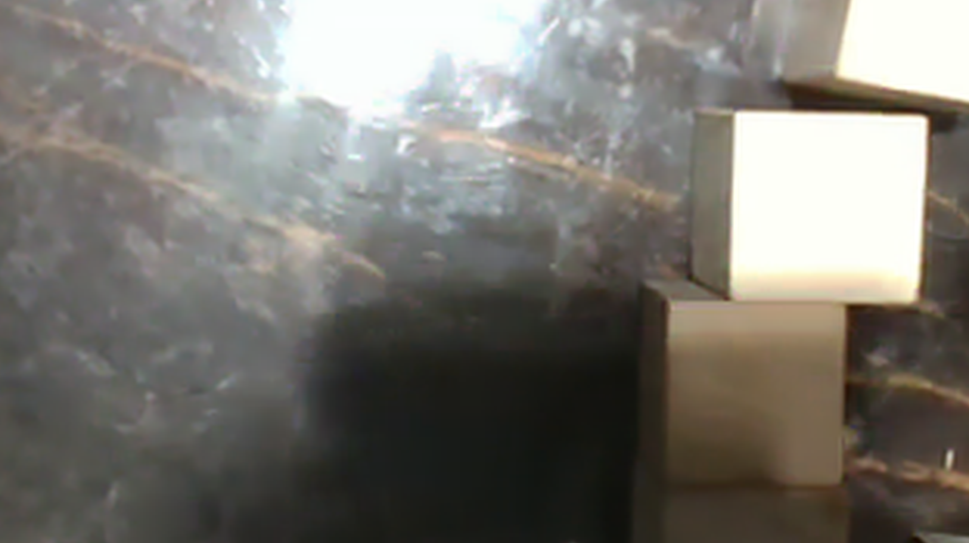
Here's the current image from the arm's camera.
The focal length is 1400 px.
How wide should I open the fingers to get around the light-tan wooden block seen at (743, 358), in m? 0.032 m
